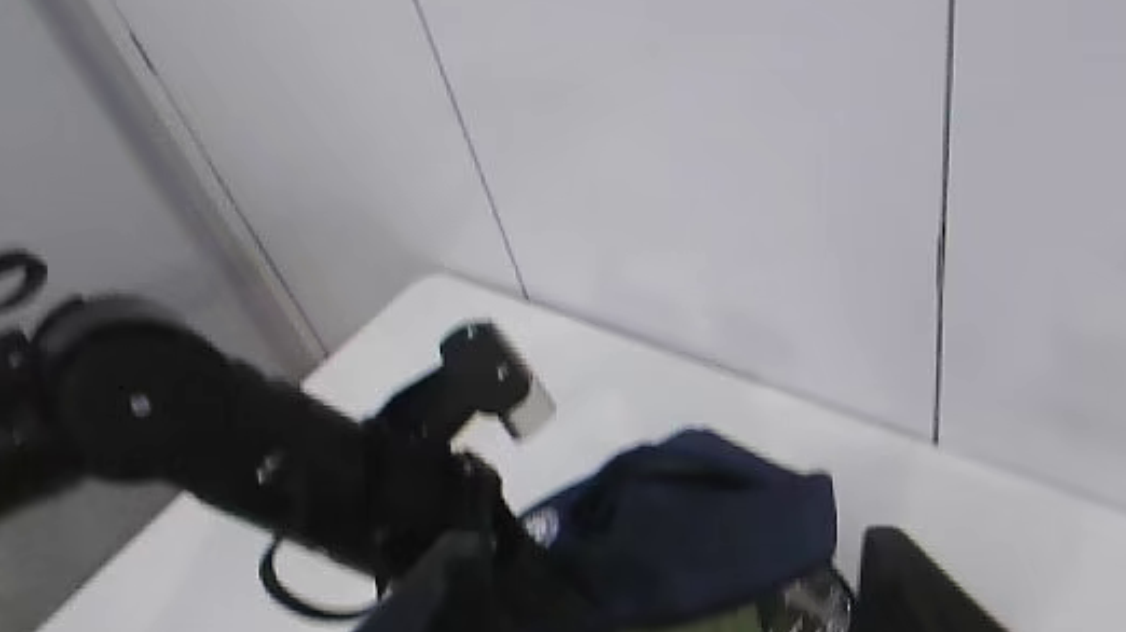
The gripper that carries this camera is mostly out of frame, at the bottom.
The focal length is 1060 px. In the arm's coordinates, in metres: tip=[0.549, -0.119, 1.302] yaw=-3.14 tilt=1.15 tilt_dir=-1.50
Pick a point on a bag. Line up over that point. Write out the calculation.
Bag: pixel (691, 529)
Going straight down, the gripper lands: below the image
Gap right in the image ≈ -0.029 m
Gap up in the image ≈ 0.214 m
Image right, in the arm's axes = (cos(yaw), sin(yaw)) = (cos(-3.14), sin(-3.14)) = (-1.000, -0.002)
Image up, in the arm's axes = (-sin(yaw), cos(yaw)) = (0.002, -1.000)
Move = gap right × image right + gap up × image up = -0.029 × (-1.000, -0.002) + 0.214 × (0.002, -1.000) = (0.029, -0.214) m
Target = tip + move = (0.549, -0.119) + (0.029, -0.214) = (0.578, -0.333) m
Length of the move = √(0.029² + (-0.214)²) = 0.216 m
Lined up before the move (within 0.02 m)? 0.216 ≥ 0.02, so no
